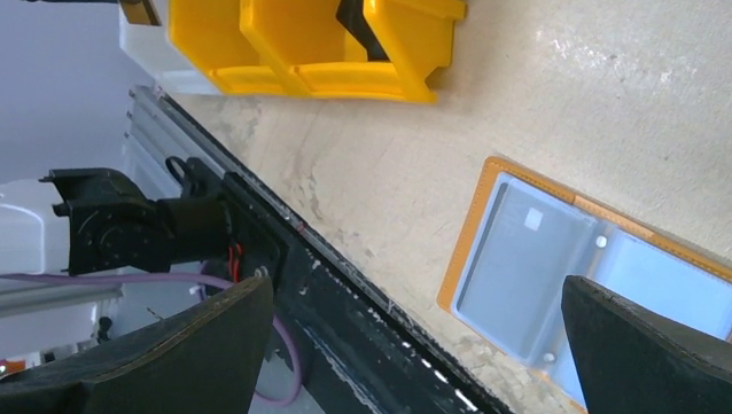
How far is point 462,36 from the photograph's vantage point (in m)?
0.298

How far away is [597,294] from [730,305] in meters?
0.123

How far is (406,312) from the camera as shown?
352 mm

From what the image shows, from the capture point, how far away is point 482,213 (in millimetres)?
290

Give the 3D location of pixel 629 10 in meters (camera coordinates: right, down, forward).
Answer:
(0.126, -0.094, 0.224)

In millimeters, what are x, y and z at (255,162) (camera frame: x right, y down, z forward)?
(-103, -42, 487)

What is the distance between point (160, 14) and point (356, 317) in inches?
11.61

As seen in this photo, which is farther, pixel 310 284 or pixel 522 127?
pixel 310 284

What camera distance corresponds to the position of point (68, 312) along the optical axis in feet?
2.573

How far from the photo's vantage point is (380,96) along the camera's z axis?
307 millimetres

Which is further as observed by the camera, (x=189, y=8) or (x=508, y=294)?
(x=189, y=8)

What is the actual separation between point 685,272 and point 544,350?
0.087 m

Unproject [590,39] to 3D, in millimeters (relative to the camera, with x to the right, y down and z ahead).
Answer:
(113, -85, 240)

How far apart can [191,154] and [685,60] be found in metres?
0.501

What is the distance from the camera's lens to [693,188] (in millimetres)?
209

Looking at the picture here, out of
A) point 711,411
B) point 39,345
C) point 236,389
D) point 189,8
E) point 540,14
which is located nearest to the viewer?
point 711,411

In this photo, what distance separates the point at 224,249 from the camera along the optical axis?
19.52 inches

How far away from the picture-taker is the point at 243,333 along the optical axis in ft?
0.413

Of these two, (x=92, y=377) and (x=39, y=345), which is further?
(x=39, y=345)

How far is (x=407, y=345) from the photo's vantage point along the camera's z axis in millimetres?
348

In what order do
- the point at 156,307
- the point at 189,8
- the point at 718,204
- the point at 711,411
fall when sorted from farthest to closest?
1. the point at 156,307
2. the point at 189,8
3. the point at 718,204
4. the point at 711,411

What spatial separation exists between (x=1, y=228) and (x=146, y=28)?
8.31 inches

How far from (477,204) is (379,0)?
12.7 centimetres
